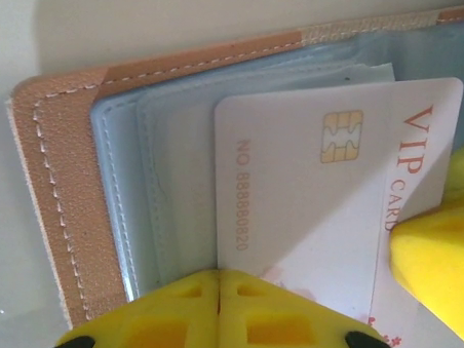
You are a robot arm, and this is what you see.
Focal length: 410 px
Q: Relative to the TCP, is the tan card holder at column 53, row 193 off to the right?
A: no
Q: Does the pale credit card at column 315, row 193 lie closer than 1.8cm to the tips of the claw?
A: no
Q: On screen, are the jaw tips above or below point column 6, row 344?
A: above
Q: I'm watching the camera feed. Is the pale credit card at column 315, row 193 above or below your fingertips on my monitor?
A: above
